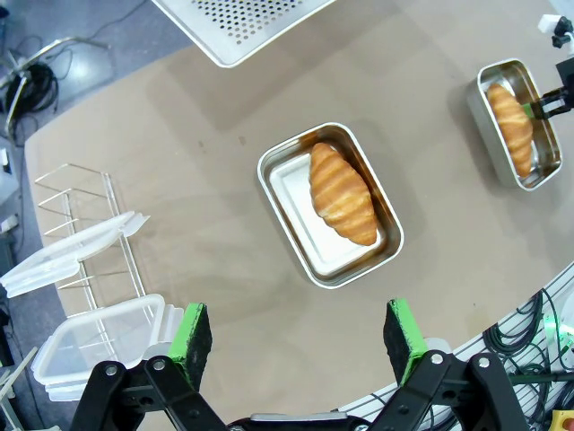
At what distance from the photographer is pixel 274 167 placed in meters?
0.433

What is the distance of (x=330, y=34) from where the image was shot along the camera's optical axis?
454 mm

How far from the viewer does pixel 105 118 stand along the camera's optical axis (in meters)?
0.446

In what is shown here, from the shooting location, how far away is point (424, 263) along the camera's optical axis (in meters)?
0.428

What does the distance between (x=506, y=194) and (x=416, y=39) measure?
0.290 metres

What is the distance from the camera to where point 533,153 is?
0.418 m

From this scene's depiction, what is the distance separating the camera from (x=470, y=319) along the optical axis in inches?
16.57

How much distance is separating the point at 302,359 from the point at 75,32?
2072 millimetres

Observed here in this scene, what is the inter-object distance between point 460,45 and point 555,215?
34.3cm

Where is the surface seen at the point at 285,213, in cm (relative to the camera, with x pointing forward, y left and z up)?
(42.8, 0.3, 0.3)

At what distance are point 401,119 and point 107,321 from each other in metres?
0.519

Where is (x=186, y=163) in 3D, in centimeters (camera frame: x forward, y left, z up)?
(43.9, 14.1, 7.3)

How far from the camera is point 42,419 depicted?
120.9 cm

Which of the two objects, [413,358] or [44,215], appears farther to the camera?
[44,215]

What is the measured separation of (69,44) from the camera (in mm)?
1411

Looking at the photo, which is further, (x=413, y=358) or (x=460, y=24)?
(x=460, y=24)

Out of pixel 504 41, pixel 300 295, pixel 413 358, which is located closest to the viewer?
pixel 413 358

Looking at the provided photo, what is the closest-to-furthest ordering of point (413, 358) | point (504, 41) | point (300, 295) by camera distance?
point (413, 358), point (300, 295), point (504, 41)

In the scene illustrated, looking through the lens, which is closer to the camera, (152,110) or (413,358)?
(413,358)

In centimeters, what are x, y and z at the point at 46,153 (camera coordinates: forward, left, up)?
(44.4, 41.6, 10.8)

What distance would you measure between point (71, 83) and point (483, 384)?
77.11 inches

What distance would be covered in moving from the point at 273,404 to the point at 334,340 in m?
0.131

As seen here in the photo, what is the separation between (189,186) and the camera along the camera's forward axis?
0.437 meters
